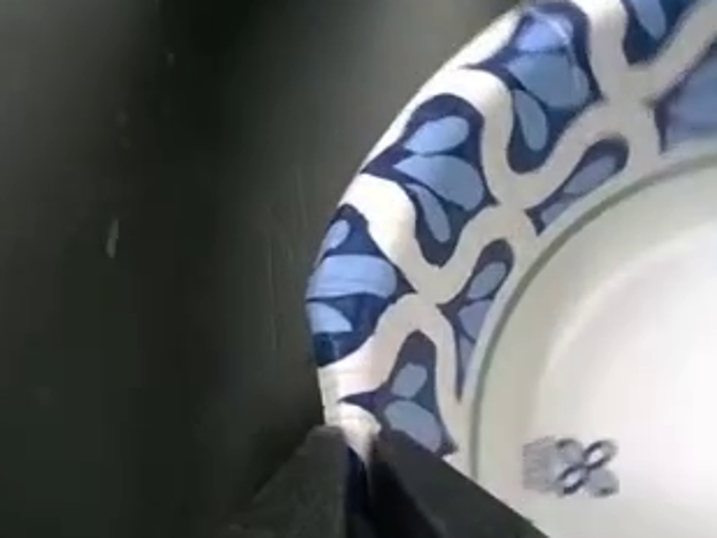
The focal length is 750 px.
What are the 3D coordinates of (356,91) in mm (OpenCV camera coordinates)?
(-1, -53, 232)

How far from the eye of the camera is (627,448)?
0.14m

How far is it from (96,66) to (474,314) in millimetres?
135

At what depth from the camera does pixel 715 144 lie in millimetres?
151

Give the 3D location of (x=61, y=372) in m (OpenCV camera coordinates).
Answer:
(-0.059, 0.020, 0.143)

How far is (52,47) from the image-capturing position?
20.7 centimetres

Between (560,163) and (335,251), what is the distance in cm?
4.9

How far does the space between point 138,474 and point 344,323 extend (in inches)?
2.23

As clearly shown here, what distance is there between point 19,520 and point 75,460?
0.048 ft

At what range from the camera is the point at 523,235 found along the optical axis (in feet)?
0.46

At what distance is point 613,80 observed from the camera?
135 millimetres

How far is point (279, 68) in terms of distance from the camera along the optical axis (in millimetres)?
229

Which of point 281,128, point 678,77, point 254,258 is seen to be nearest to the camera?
point 678,77

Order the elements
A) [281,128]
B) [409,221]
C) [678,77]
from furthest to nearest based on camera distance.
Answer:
1. [281,128]
2. [678,77]
3. [409,221]

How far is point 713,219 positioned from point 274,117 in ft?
0.38

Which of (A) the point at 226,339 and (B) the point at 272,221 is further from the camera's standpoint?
(B) the point at 272,221

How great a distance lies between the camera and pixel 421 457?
0.303ft

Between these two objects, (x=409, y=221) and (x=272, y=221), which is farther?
(x=272, y=221)

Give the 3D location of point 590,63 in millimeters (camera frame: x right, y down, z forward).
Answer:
(38, -34, 131)

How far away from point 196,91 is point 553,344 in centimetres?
12.3

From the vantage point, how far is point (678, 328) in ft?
0.49

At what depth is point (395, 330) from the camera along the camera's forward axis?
0.370 feet

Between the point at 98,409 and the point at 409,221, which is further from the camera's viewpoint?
the point at 98,409
